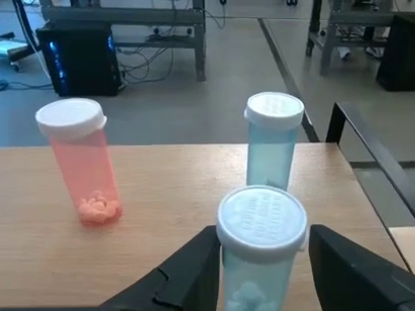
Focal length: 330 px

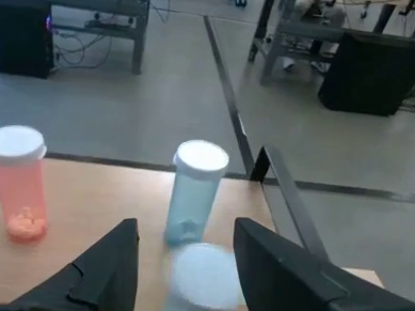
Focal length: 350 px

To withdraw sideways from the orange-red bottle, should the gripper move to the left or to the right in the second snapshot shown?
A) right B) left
A
